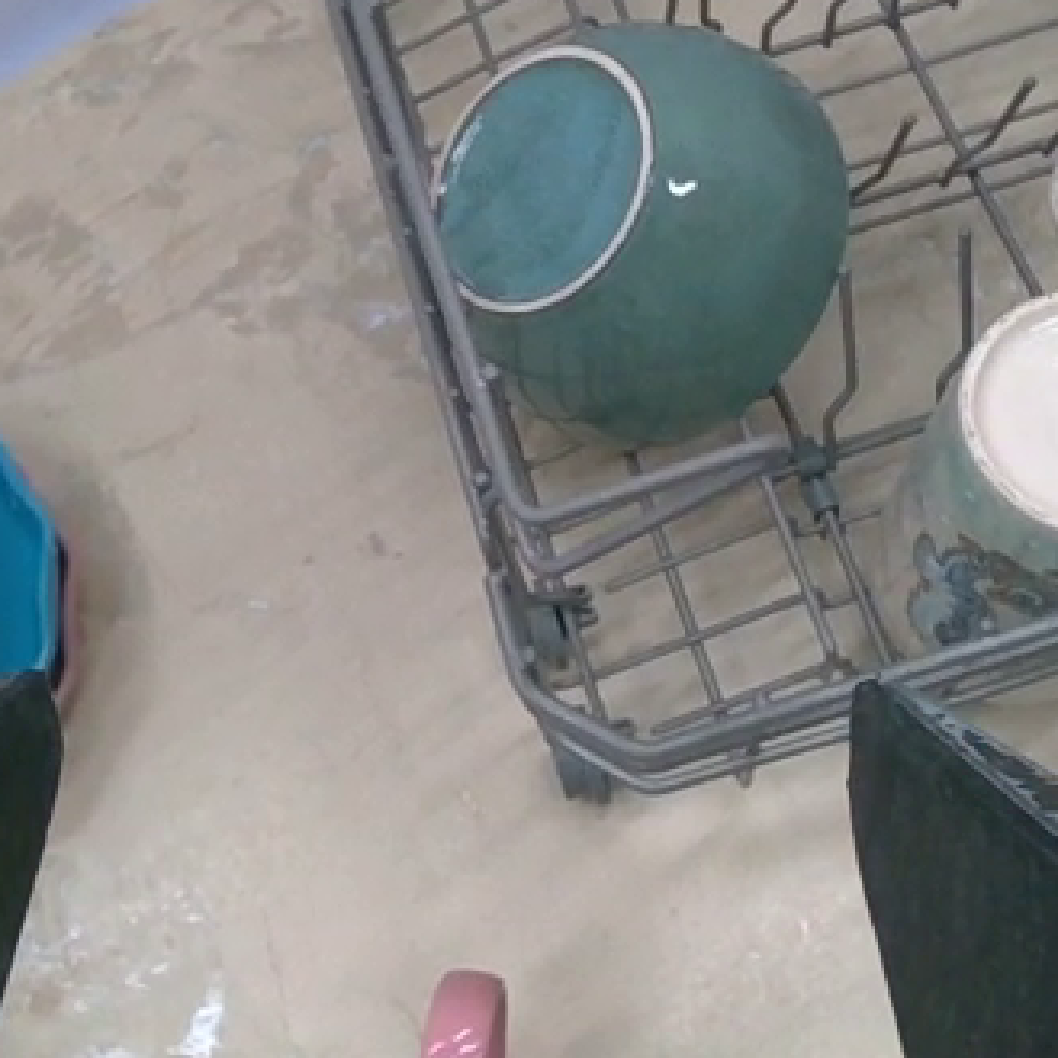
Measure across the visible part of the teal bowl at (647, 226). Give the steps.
Physical size ≈ 14.1 cm
Edges: (586, 26), (715, 427)
Apparent size = √((715 - 586)² + (427 - 26)²) = 421 px
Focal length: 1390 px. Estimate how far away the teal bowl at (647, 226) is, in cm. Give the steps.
Depth = focal length · physical size / apparent size = 1390 · 14.1 / 421 = 46.6 cm
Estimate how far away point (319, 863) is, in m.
0.52
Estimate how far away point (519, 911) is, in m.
0.50
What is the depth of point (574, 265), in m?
0.44
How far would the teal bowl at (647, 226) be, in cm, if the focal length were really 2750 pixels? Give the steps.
Depth = focal length · physical size / apparent size = 2750 · 14.1 / 421 = 92.1 cm
